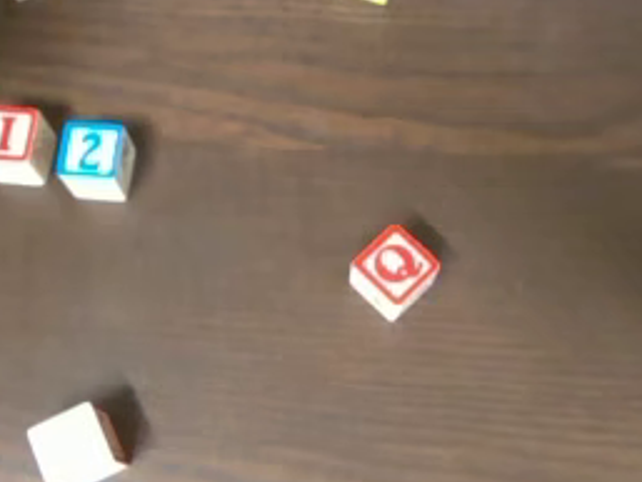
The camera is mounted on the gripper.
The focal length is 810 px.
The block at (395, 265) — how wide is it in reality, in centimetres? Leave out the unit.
3.6
